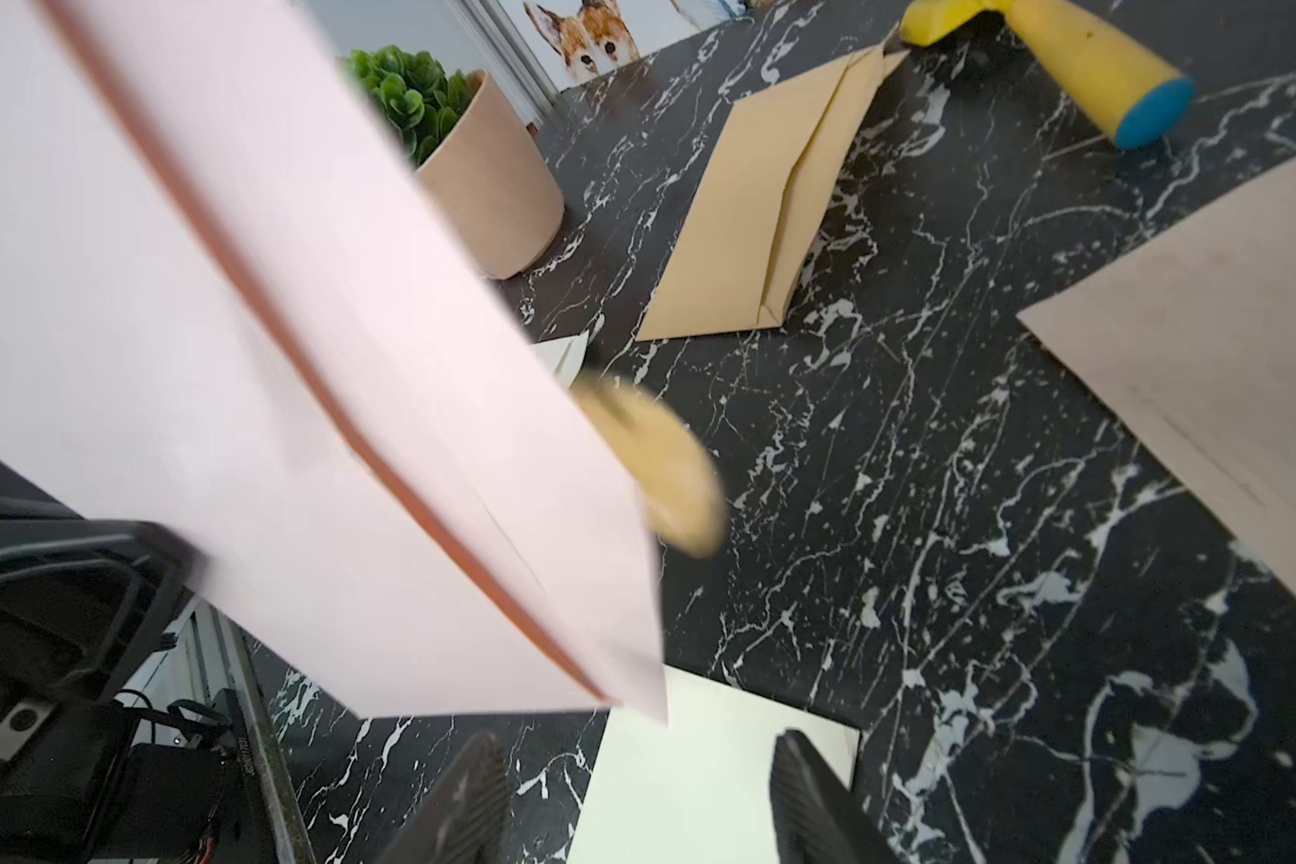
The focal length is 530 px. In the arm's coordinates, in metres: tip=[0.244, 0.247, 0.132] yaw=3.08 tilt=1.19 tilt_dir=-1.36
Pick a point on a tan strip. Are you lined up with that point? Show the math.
Tan strip: pixel (63, 11)
Where the gripper would land, going straight down: (842, 815)
Error right in the image: about -0.003 m
Error up in the image: about 0.053 m
Image right, in the arm's axes = (cos(yaw), sin(yaw)) = (cos(3.08), sin(3.08)) = (-0.998, 0.062)
Image up, in the arm's axes = (-sin(yaw), cos(yaw)) = (-0.062, -0.998)
Move = error right * image right + error up * image up = -0.003 * (-0.998, 0.062) + 0.053 * (-0.062, -0.998) = (0.000, -0.053) m
New position = tip + move = (0.244, 0.247) + (0.000, -0.053) = (0.244, 0.194) m
Length of the move = sqrt(0.000^2 + (-0.053)^2) = 0.053 m
Lined up (within 0.02 m)? 0.053 >= 0.02, so no
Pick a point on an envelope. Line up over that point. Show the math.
Envelope: pixel (763, 197)
Where the gripper would land, going straight down: (842, 815)
Error right in the image: about 0.025 m (as if seen from straight overhead; perspective puts the point's pixel left of the landing spot)
Error up in the image: about 0.312 m
Image right, in the arm's axes = (cos(yaw), sin(yaw)) = (cos(3.08), sin(3.08)) = (-0.998, 0.062)
Image up, in the arm's axes = (-sin(yaw), cos(yaw)) = (-0.062, -0.998)
Move = error right * image right + error up * image up = 0.025 * (-0.998, 0.062) + 0.312 * (-0.062, -0.998) = (-0.044, -0.310) m
New position = tip + move = (0.244, 0.247) + (-0.044, -0.310) = (0.200, -0.063) m
Length of the move = sqrt((-0.044)^2 + (-0.310)^2) = 0.313 m
Lined up before the move (within 0.02 m)? 0.313 >= 0.02, so no
